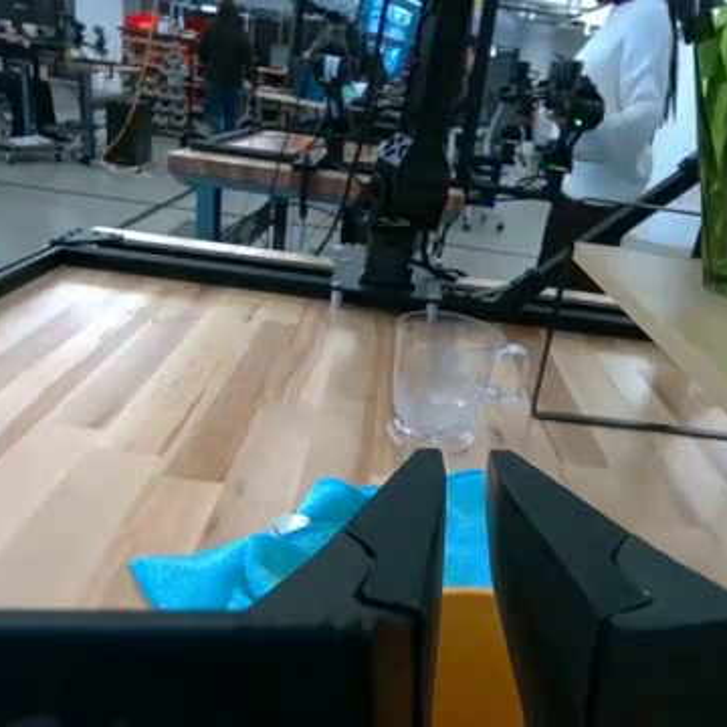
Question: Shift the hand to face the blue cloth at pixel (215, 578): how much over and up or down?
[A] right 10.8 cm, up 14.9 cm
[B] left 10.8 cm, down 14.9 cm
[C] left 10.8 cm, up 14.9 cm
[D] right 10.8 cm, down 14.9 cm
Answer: [B]

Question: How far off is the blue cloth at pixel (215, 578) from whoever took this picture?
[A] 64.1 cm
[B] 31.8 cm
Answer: [B]

